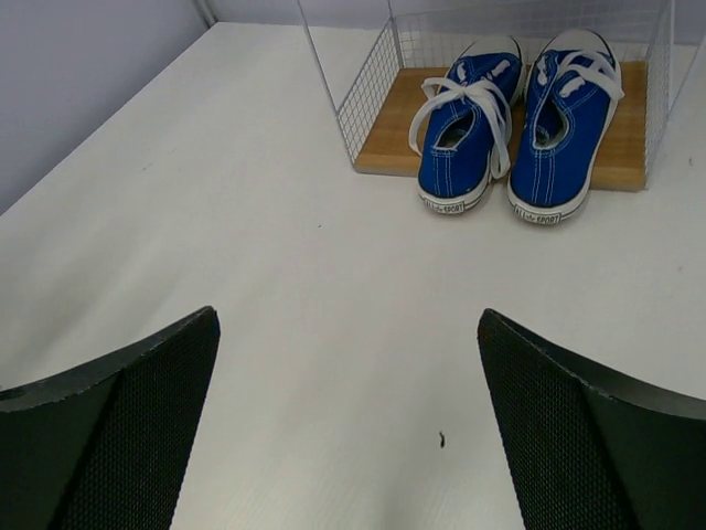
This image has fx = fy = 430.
- How far away from the viewer does point [664, 175] sit (cm)? Answer in JSON.
- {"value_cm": 39.7}
- Can you see whether point [257, 22] or point [393, 383] is farther from the camera? Answer in JSON.
- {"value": "point [257, 22]"}
- If I'm looking through this camera, how far away is point [156, 346] (cm)? Answer in JSON.
- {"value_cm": 10.4}
- How much distance separates the camera from point [181, 216] (cm)? Answer in JSON.
- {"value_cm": 54.5}
- What's the distance to point [633, 146] from the camera position (cm)? Answer in JSON.
- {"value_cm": 41.1}
